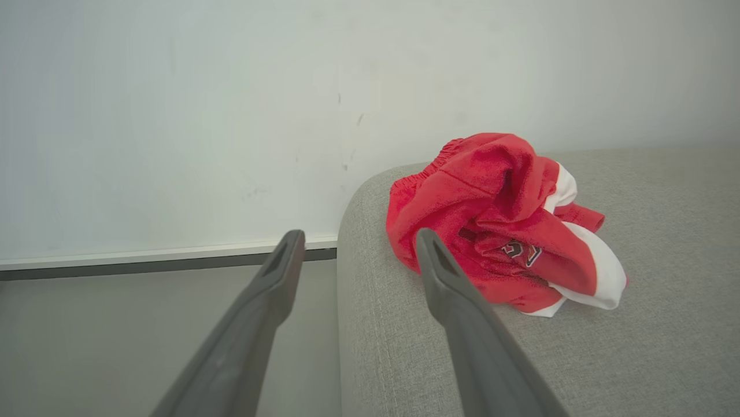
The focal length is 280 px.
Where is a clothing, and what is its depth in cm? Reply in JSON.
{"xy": [492, 196], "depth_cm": 18.6}
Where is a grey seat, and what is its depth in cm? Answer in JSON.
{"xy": [640, 359], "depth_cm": 16.9}
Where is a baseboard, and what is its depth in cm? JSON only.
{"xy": [325, 242], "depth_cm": 64.2}
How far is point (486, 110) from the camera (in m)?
0.476
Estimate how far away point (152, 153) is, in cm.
48.9
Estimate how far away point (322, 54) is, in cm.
40.8
